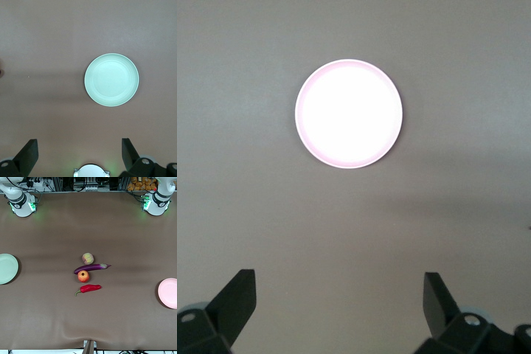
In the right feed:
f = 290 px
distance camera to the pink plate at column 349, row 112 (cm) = 55
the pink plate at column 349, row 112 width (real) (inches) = 8
